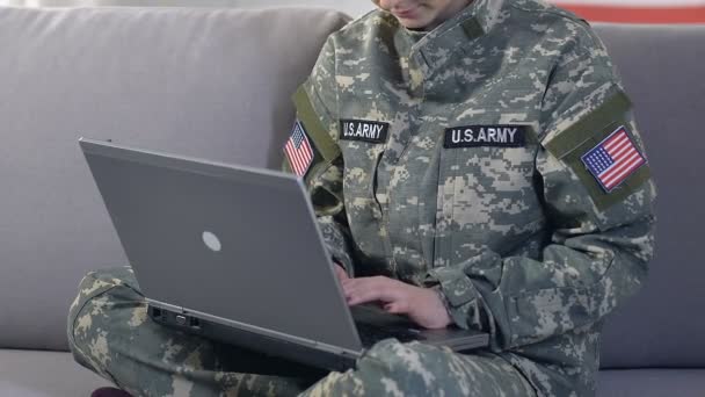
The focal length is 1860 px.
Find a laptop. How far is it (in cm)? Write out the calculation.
Position in the image: (239, 260)
Endpoints: (79, 142), (479, 347)
Span in pixels = sqrt((479 - 79)^2 + (347 - 142)^2) = 449 px
Physical span: about 54.0 cm
Depth = focal length * physical span / span in pixels = 1860 * 54.0 / 449 = 223.7 cm
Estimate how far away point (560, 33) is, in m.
2.51
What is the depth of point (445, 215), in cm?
251.9
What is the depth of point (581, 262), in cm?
241.8
